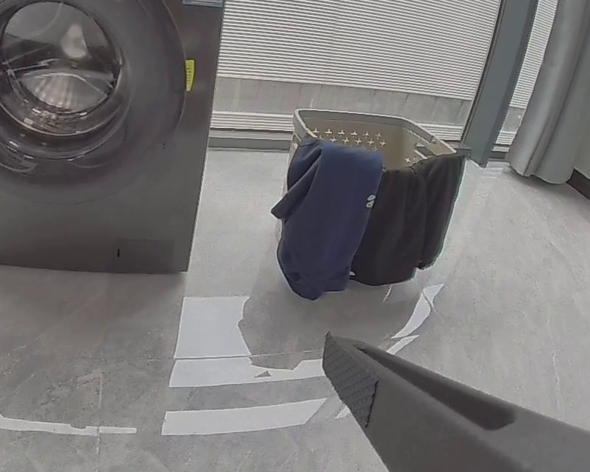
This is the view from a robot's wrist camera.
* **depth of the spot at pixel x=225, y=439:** 63 cm
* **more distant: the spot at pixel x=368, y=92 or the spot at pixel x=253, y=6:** the spot at pixel x=368, y=92
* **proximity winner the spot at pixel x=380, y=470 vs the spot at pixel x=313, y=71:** the spot at pixel x=380, y=470
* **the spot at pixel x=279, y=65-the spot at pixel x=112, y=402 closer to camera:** the spot at pixel x=112, y=402
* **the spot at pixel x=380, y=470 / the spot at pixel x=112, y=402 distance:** 48 cm
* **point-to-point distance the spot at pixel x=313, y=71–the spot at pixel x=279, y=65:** 16 cm
